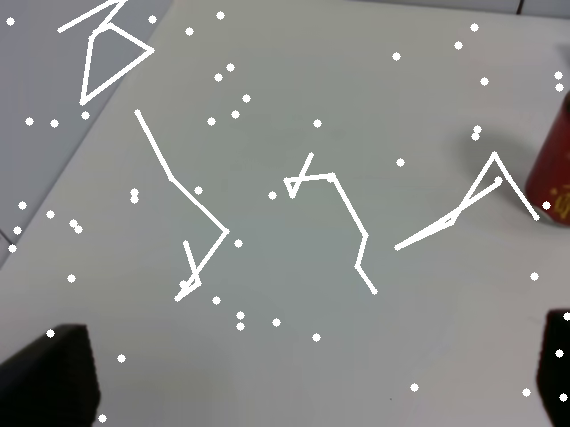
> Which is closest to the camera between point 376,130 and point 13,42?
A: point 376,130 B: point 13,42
B
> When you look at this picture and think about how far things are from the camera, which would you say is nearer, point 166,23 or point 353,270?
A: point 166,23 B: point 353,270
B
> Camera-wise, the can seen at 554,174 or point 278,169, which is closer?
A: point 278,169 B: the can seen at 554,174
B
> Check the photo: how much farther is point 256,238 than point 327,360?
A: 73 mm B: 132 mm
A
